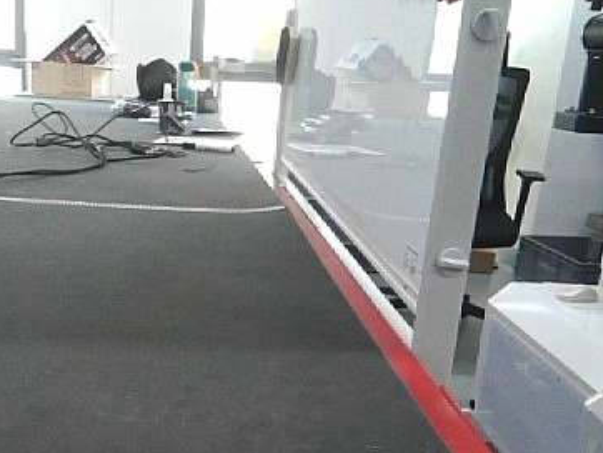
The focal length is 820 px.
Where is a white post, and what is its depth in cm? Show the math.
Position in the image: (457, 164)
Endpoints: (438, 163), (483, 170)
Span in pixels = √((483 - 438)² + (170 - 163)²) = 46 px
True span ≈ 4.3 cm
Distance from the camera = focal length × true span / span in pixels = 820 × 4.3 / 46 = 76.7 cm
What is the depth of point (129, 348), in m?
0.732
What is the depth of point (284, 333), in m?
0.796
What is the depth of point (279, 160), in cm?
186.9
